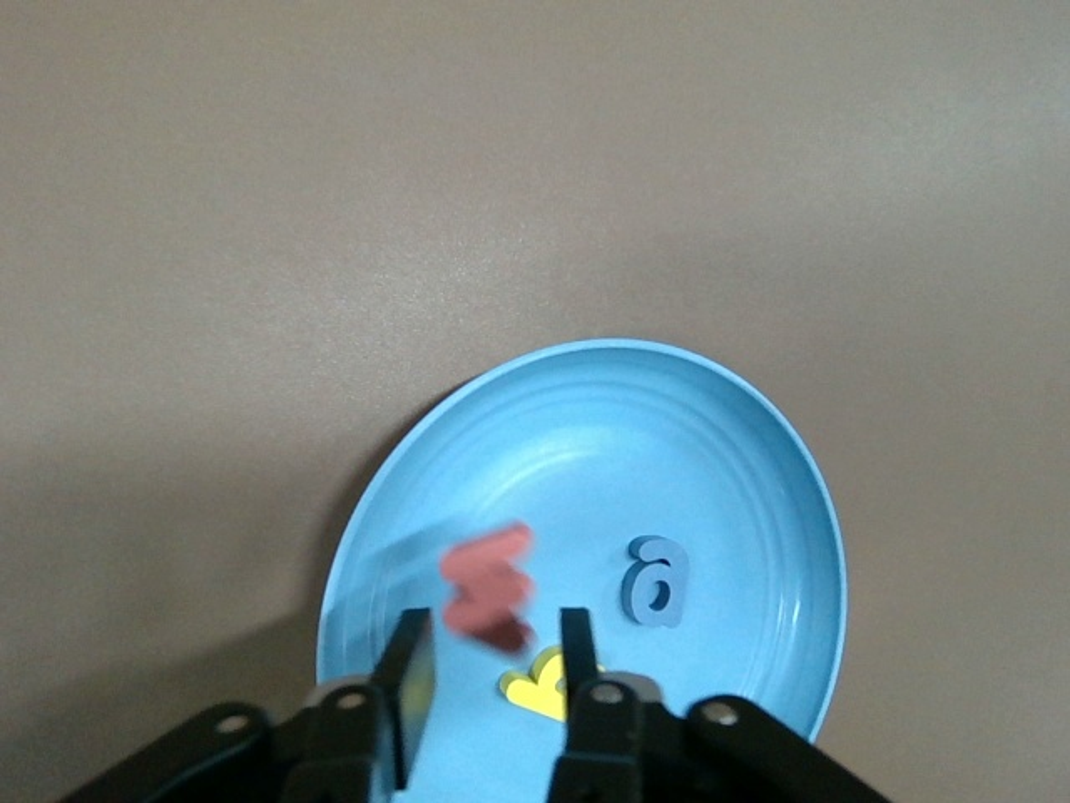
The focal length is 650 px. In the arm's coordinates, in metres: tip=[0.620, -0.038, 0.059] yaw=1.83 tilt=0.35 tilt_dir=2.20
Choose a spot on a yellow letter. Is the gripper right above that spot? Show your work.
Yellow letter: at (540, 688)
Going straight down, the gripper lands at: (450, 584)
Error right in the picture ~ 0.030 m
Error up in the picture ~ -0.039 m
Picture right, in the arm's axes = (cos(yaw), sin(yaw)) = (cos(1.83), sin(1.83)) = (-0.256, 0.967)
Picture up, in the arm's axes = (-sin(yaw), cos(yaw)) = (-0.967, -0.256)
Move = error right * picture right + error up * picture up = 0.030 * (-0.256, 0.967) + (-0.039) * (-0.967, -0.256) = (0.030, 0.039) m
Goal = tip + move = (0.620, -0.038) + (0.030, 0.039) = (0.650, 0.001) m
Distance to move = sqrt(0.030**2 + 0.039**2) = 0.049 m
Lined up (within 0.02 m)? 0.049 >= 0.02, so no
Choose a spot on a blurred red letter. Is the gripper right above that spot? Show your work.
Blurred red letter: at (490, 586)
Going straight down, the gripper lands at: (450, 584)
Error right in the picture ~ 0.014 m
Error up in the picture ~ -0.003 m
Picture right, in the arm's axes = (cos(yaw), sin(yaw)) = (cos(1.83), sin(1.83)) = (-0.256, 0.967)
Picture up, in the arm's axes = (-sin(yaw), cos(yaw)) = (-0.967, -0.256)
Move = error right * picture right + error up * picture up = 0.014 * (-0.256, 0.967) + (-0.003) * (-0.967, -0.256) = (-0.001, 0.014) m
Goal = tip + move = (0.620, -0.038) + (-0.001, 0.014) = (0.619, -0.024) m
Distance to move = sqrt((-0.001)**2 + 0.014**2) = 0.014 m
Lined up (within 0.02 m)? 0.014 < 0.02, so yes
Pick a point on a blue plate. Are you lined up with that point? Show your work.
Blue plate: at (671, 435)
Going straight down, the gripper lands at: (450, 584)
Error right in the picture ~ 0.085 m
Error up in the picture ~ 0.047 m
Picture right, in the arm's axes = (cos(yaw), sin(yaw)) = (cos(1.83), sin(1.83)) = (-0.256, 0.967)
Picture up, in the arm's axes = (-sin(yaw), cos(yaw)) = (-0.967, -0.256)
Move = error right * picture right + error up * picture up = 0.085 * (-0.256, 0.967) + 0.047 * (-0.967, -0.256) = (-0.067, 0.070) m
Goal = tip + move = (0.620, -0.038) + (-0.067, 0.070) = (0.553, 0.032) m
Distance to move = sqrt((-0.067)**2 + 0.070**2) = 0.097 m
Lined up (within 0.02 m)? 0.097 >= 0.02, so no
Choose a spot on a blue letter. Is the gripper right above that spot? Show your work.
Blue letter: at (652, 583)
Going straight down, the gripper lands at: (450, 584)
Error right in the picture ~ 0.077 m
Error up in the picture ~ -0.008 m
Picture right, in the arm's axes = (cos(yaw), sin(yaw)) = (cos(1.83), sin(1.83)) = (-0.256, 0.967)
Picture up, in the arm's axes = (-sin(yaw), cos(yaw)) = (-0.967, -0.256)
Move = error right * picture right + error up * picture up = 0.077 * (-0.256, 0.967) + (-0.008) * (-0.967, -0.256) = (-0.012, 0.077) m
Goal = tip + move = (0.620, -0.038) + (-0.012, 0.077) = (0.608, 0.039) m
Distance to move = sqrt((-0.012)**2 + 0.077**2) = 0.078 m
Lined up (within 0.02 m)? 0.078 >= 0.02, so no
